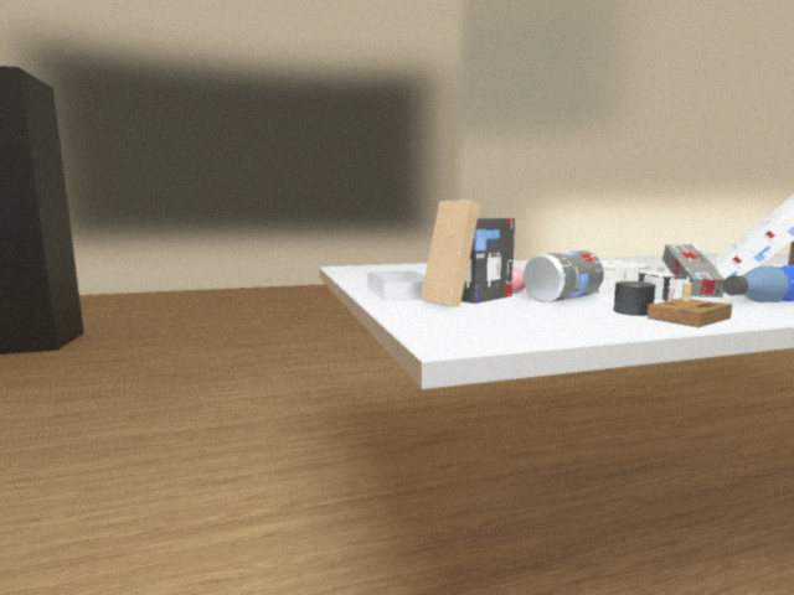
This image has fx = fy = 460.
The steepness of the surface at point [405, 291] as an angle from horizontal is 90 degrees.
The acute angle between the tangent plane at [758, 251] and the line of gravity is 0 degrees.
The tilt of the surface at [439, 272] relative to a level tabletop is 74 degrees.
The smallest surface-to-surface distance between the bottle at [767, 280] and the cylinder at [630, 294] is 15.4 centimetres.
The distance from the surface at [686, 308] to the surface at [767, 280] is 21.1 centimetres.
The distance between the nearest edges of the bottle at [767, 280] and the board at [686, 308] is 10.4 centimetres.
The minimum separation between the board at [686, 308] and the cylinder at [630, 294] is 0.7 centimetres.
